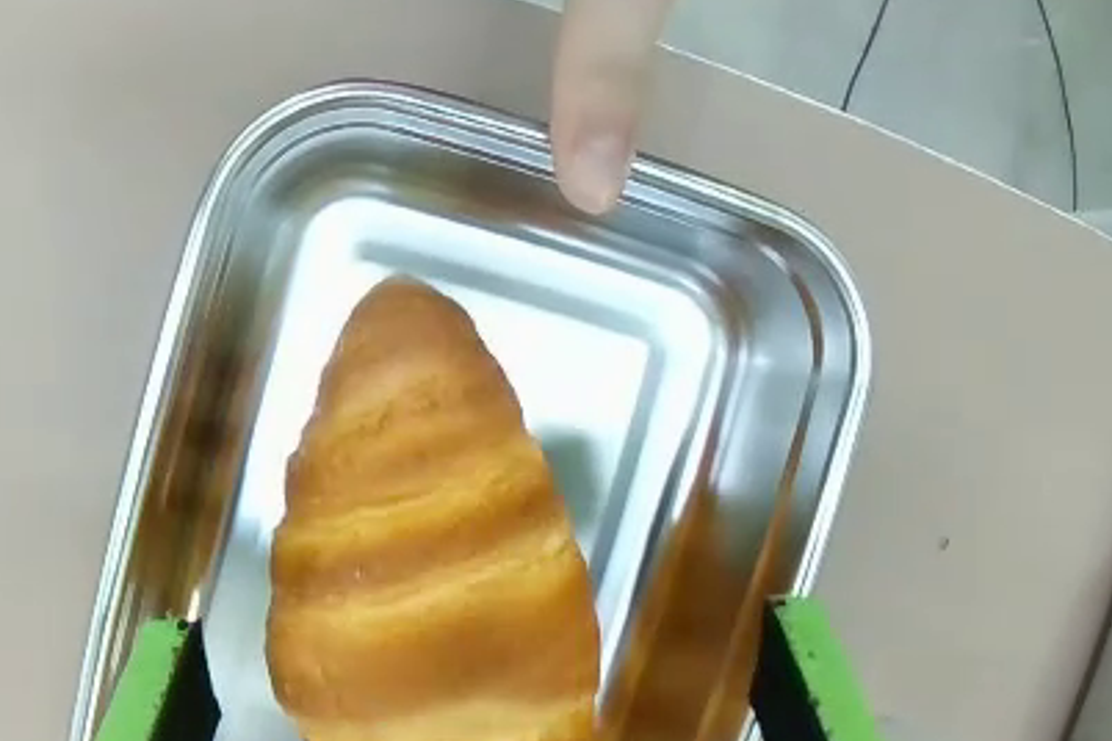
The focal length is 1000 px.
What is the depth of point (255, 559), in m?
0.226
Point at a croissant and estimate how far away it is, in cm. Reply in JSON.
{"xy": [432, 590], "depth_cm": 18.5}
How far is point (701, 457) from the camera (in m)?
0.227
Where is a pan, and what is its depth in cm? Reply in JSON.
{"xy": [809, 341], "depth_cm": 19.1}
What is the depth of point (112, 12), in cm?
21.5
